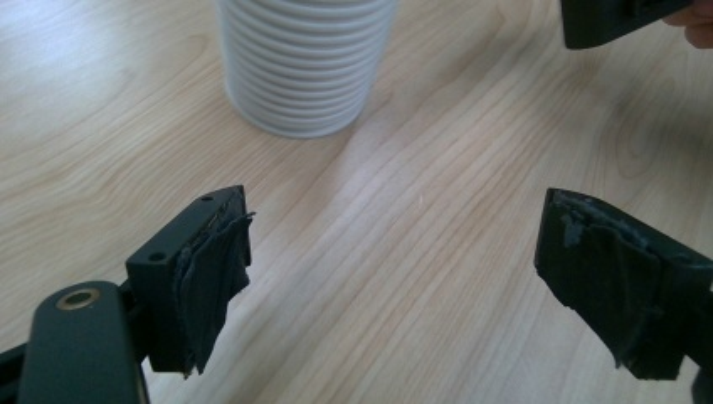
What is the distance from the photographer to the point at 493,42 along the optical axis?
250 millimetres

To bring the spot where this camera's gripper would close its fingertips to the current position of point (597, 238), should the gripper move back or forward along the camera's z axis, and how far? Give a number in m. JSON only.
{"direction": "back", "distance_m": 0.033}

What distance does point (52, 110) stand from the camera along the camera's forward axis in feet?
0.51

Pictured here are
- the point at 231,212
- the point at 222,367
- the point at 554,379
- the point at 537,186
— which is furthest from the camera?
the point at 537,186

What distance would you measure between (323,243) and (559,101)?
186 millimetres

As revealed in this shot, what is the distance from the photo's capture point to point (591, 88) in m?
0.25

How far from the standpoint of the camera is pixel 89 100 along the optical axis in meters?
0.16

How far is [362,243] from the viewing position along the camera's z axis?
0.512 feet

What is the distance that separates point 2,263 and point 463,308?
168 millimetres

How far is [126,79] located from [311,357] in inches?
5.92

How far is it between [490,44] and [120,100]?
223mm

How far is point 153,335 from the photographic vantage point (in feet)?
0.22

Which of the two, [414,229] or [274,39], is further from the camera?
[414,229]

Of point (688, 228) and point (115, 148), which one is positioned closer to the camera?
point (115, 148)

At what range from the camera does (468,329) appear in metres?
0.15

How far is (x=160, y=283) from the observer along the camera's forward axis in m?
0.06

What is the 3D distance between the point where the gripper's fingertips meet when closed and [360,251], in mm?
43

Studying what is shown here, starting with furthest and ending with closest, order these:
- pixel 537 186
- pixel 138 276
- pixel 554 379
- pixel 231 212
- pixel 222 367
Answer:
1. pixel 537 186
2. pixel 554 379
3. pixel 222 367
4. pixel 231 212
5. pixel 138 276

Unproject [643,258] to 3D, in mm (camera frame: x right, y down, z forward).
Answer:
(55, 11, 69)

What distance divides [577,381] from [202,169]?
0.18 meters

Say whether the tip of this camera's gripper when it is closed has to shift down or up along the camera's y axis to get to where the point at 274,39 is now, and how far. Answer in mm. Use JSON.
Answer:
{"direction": "up", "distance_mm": 65}

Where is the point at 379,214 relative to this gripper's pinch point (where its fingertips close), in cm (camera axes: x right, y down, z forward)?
(0.1, -0.2, 5.1)

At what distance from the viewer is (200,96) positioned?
17.4cm

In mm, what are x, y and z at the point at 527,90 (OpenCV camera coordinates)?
(109, -72, 233)

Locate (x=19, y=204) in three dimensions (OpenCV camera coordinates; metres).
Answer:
(-0.124, 0.001, 0.133)

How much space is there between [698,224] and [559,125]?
9.5cm

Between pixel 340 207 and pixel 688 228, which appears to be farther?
pixel 688 228
